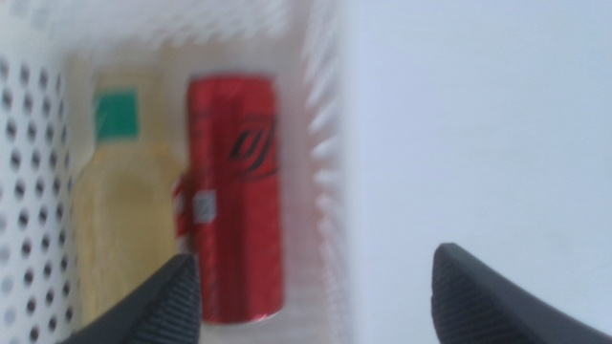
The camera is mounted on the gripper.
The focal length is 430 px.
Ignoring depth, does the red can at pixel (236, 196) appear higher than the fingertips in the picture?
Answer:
Yes
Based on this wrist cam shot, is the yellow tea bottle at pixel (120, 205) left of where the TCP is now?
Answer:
Yes
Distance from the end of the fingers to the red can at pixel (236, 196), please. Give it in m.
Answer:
0.122
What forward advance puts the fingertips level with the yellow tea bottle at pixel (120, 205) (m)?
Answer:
0.104
